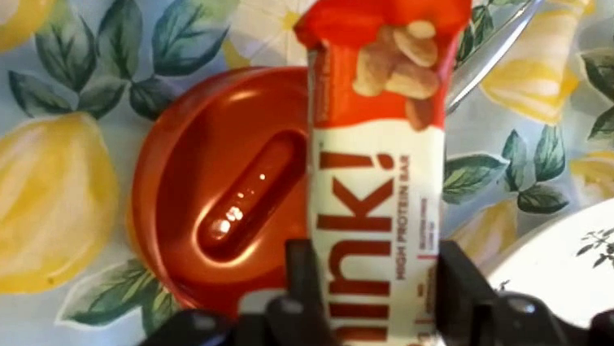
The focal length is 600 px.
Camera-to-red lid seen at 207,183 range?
11.3in.
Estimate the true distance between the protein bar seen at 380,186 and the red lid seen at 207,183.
5.9in.
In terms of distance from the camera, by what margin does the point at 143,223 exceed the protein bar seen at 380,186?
4.3in.
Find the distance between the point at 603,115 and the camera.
15.4in.
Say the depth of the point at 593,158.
15.6in.
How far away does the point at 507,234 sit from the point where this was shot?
14.5in.
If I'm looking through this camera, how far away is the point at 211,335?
4.4in.
